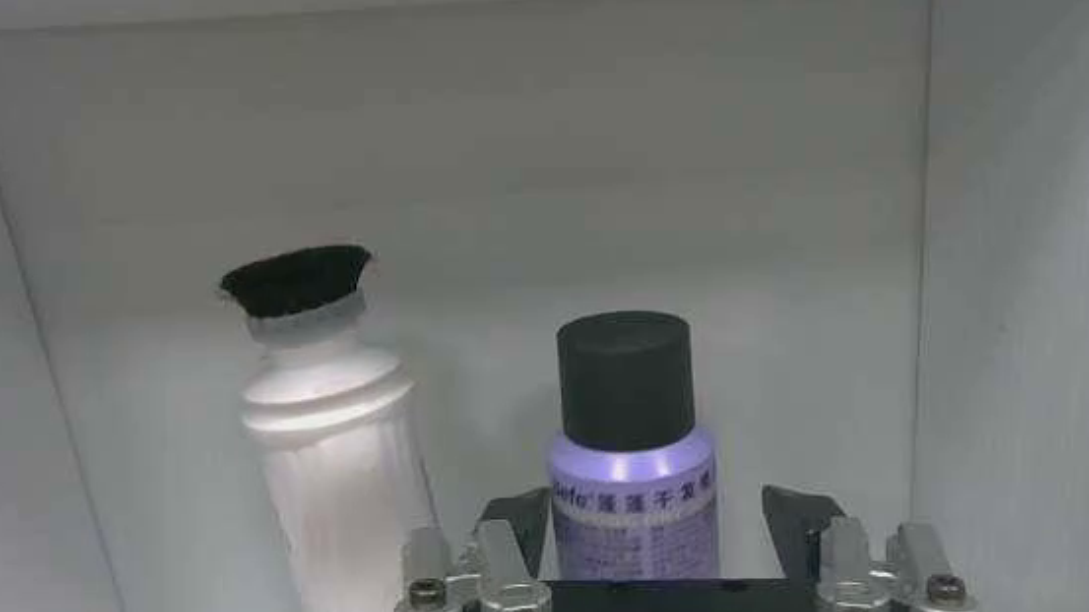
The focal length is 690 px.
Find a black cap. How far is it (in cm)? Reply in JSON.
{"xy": [290, 284], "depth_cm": 14.0}
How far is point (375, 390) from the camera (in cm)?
14.4
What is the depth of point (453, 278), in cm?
20.6
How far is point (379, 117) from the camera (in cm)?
18.9
